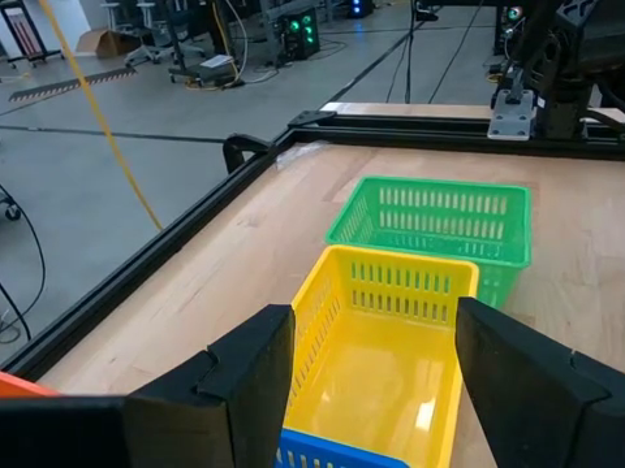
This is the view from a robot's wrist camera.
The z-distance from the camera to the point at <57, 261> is 203.7 cm.
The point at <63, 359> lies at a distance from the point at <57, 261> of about 195.7 cm.
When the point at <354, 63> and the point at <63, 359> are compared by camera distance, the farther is the point at <354, 63>.
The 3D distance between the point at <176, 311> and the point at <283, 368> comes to 31.1 cm.
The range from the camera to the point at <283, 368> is 9.0 cm.
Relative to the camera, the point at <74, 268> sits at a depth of 196.5 cm.
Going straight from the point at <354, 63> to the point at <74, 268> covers 323.5 cm.
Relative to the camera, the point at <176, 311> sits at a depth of 37.7 cm.
